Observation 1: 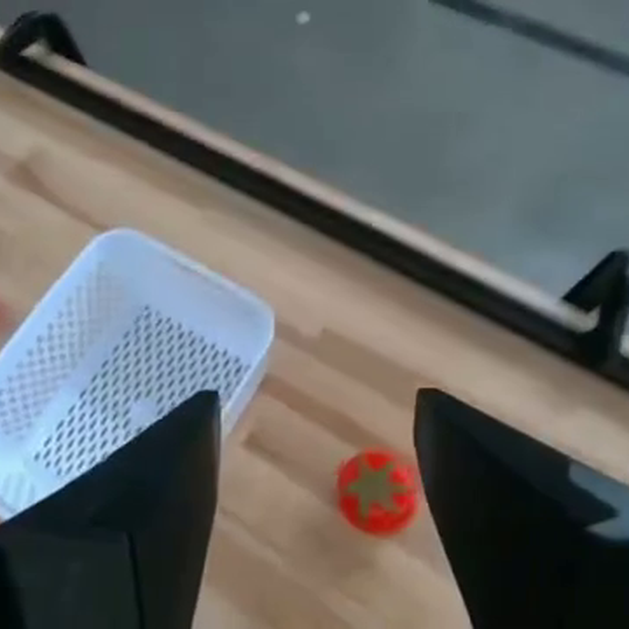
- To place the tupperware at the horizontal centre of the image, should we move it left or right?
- Right
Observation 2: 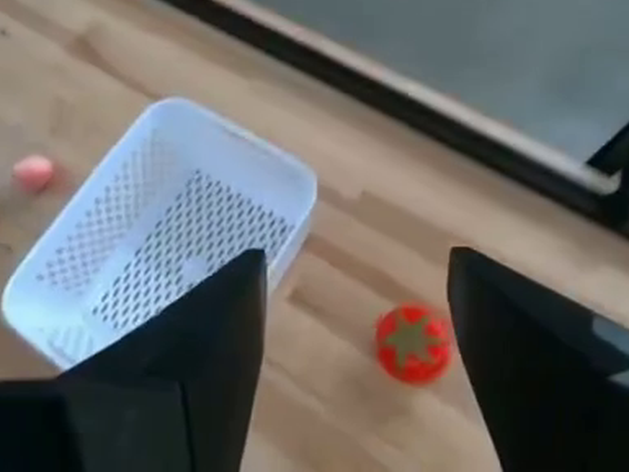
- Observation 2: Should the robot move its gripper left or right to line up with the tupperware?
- Left
